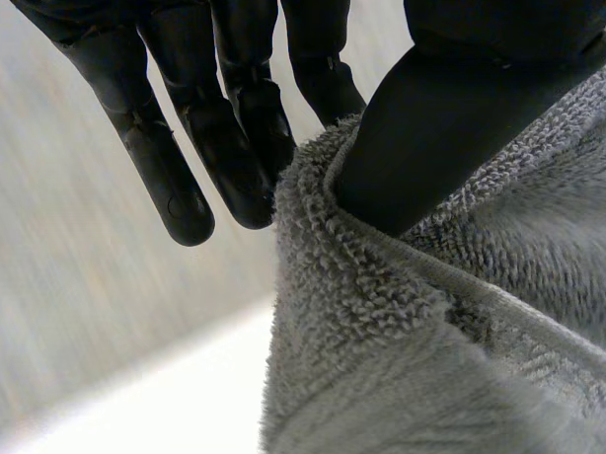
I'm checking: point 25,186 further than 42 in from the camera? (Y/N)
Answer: N
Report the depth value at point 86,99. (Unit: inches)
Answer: Roughly 19.7 in from the viewpoint.
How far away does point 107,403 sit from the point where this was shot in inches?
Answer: Somewhere near 21.1 in.
